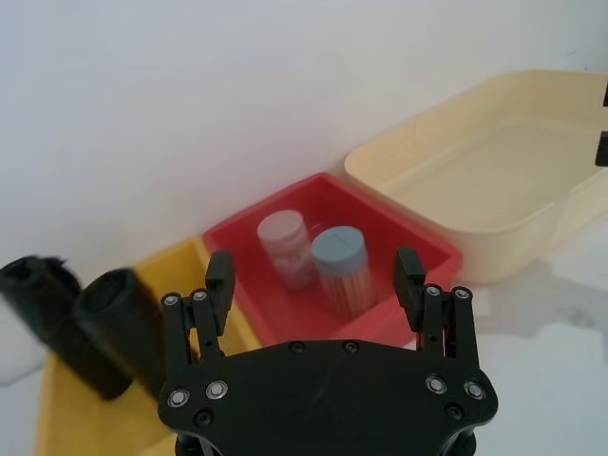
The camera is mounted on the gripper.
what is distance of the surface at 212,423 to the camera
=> 10.2 centimeters
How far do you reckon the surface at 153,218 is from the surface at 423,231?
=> 29.2 centimeters
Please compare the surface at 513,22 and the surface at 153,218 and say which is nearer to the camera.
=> the surface at 153,218
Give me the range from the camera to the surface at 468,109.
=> 58.3 centimeters
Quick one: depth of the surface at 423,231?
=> 35.8 centimeters
